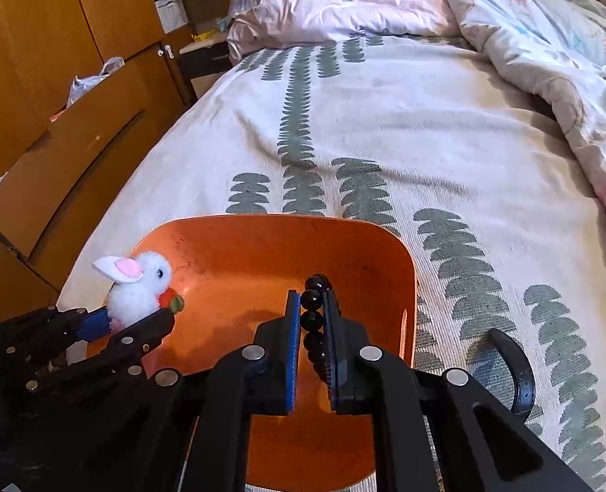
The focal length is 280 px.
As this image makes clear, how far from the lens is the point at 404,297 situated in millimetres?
144

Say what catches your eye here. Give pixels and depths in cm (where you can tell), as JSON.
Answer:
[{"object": "black strap", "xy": [516, 374], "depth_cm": 11.0}, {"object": "black bead bracelet", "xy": [313, 301]}]

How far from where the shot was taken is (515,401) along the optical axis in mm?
101

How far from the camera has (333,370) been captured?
7.4 cm

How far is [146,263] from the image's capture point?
162mm

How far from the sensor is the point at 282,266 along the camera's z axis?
21.4 centimetres

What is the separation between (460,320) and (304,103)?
1.318 feet

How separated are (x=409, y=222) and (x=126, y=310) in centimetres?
22.5

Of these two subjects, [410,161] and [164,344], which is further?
[410,161]

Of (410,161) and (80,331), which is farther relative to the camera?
(410,161)

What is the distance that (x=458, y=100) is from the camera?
0.348 metres

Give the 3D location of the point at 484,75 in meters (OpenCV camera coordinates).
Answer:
(0.376, -0.346, 0.414)

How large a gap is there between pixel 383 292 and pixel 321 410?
89 mm

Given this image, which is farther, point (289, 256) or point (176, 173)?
point (176, 173)

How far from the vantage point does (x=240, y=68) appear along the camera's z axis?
67.1 cm

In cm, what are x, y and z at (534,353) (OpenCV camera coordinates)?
(15.8, 7.7, 13.5)

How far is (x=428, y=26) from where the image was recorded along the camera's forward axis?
56.1cm

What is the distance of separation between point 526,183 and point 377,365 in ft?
0.957
